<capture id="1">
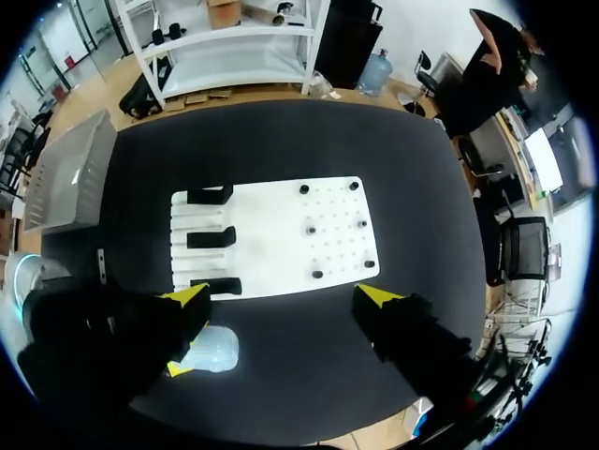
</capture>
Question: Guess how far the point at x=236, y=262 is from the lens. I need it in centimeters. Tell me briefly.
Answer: Maybe 25.0 centimeters.

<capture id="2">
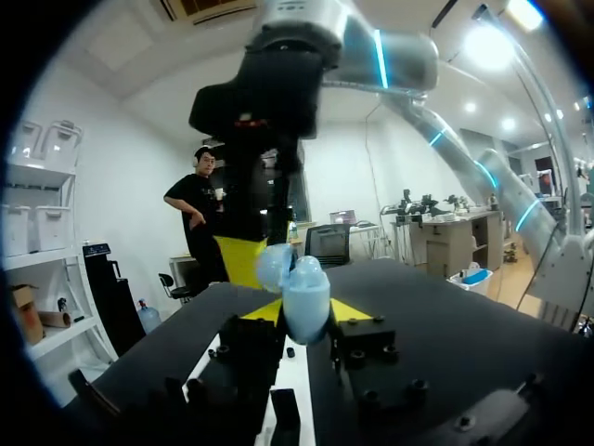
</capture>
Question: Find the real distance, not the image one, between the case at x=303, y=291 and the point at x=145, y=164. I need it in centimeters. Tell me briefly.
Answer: I get 257.5 centimeters.

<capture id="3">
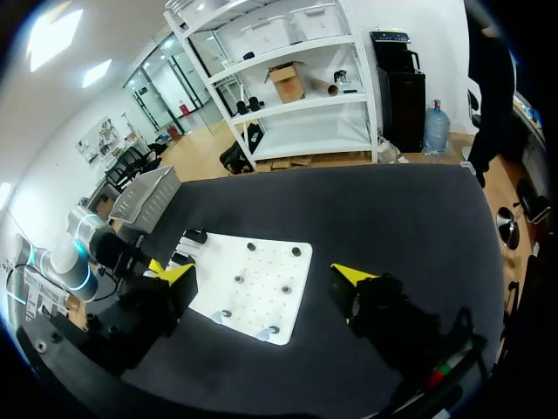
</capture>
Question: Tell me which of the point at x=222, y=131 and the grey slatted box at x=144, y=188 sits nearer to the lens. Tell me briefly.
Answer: That's the grey slatted box at x=144, y=188.

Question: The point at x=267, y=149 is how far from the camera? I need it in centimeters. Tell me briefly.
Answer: The point at x=267, y=149 sits about 170.5 centimeters away.

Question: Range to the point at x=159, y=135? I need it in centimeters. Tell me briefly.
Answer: The depth is 399.6 centimeters.

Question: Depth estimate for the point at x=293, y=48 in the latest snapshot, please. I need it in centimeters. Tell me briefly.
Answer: Maybe 81.9 centimeters.

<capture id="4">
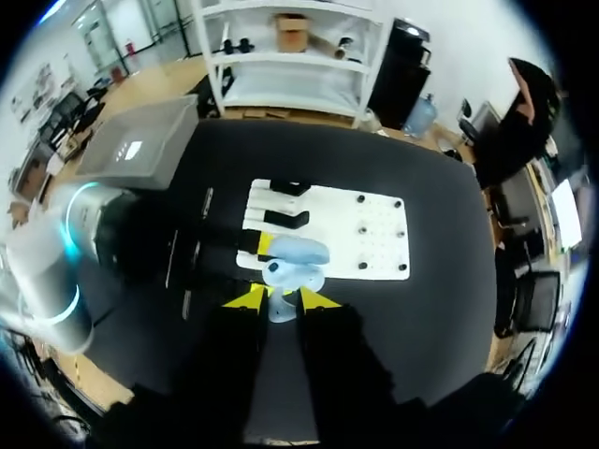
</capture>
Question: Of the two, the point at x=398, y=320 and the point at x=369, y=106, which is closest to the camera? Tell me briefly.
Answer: It's the point at x=398, y=320.

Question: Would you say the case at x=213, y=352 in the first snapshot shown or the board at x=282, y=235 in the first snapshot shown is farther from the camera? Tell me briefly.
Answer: the board

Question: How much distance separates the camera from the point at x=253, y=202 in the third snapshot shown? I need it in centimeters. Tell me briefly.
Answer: Roughly 39.6 centimeters.

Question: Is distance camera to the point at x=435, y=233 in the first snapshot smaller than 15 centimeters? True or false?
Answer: False

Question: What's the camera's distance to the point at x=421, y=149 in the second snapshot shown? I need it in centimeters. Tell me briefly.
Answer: I'd say 267.8 centimeters.

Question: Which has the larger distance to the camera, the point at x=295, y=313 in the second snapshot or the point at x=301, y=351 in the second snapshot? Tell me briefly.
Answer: I think the point at x=301, y=351 in the second snapshot.

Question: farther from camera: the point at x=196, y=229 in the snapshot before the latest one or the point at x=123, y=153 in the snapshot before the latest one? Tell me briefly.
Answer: That would be the point at x=123, y=153 in the snapshot before the latest one.

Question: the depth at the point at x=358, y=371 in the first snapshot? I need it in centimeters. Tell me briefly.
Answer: 22.7 centimeters, roughly.

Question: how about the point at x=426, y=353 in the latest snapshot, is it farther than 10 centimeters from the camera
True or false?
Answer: True

